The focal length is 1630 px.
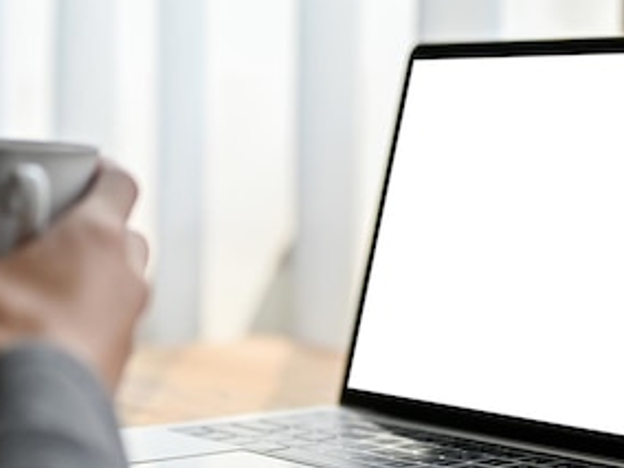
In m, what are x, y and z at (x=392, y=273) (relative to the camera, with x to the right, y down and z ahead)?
(0.06, 0.03, 1.14)

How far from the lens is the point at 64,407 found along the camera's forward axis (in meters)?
0.56

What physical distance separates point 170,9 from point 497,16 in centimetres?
50

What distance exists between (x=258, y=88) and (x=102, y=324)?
4.04ft

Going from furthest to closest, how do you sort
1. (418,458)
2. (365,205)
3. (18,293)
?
(365,205) → (418,458) → (18,293)

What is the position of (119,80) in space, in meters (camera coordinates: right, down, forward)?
(-0.23, -0.18, 1.93)

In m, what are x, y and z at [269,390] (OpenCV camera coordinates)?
(-0.04, 0.14, 1.43)

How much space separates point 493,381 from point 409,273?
0.39ft

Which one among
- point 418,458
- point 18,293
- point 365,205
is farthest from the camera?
point 365,205

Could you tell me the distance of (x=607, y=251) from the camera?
1.00 m

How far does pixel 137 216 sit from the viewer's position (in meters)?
1.91

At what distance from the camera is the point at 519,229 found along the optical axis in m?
1.06

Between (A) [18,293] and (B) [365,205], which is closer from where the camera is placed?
(A) [18,293]

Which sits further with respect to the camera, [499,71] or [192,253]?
[192,253]

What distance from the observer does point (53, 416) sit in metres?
0.55

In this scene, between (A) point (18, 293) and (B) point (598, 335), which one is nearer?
(A) point (18, 293)

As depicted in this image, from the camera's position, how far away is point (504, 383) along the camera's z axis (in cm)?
103

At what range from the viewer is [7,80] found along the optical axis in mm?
2037

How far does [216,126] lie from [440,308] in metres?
0.82

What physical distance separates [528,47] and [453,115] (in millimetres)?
74

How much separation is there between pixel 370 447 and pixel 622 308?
0.58 feet

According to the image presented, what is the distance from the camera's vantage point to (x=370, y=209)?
66.4 inches

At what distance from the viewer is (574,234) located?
102 centimetres
